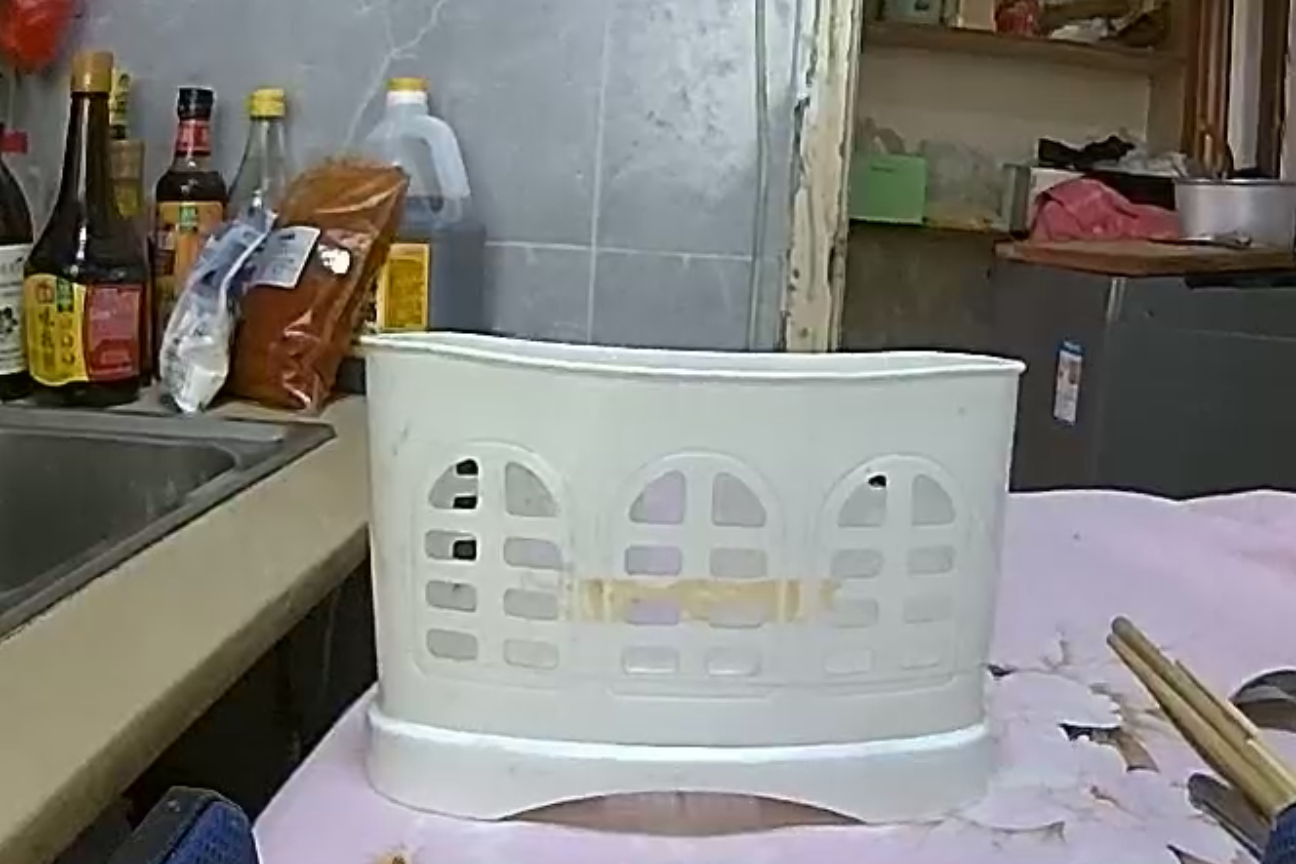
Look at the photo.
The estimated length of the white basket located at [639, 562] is 17.4 cm.
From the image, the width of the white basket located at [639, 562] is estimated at 11.7 cm.
